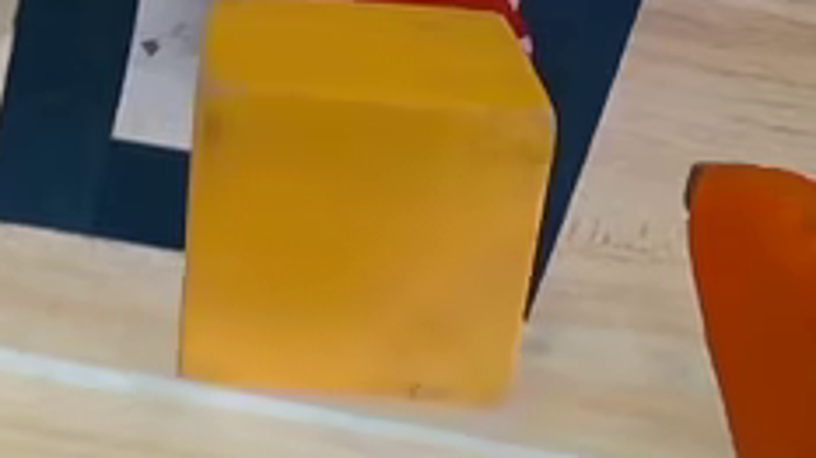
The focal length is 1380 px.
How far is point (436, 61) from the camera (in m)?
0.16
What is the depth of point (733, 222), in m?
0.14
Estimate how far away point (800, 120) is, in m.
0.24
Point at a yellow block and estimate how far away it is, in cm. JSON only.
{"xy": [365, 190], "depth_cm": 15.7}
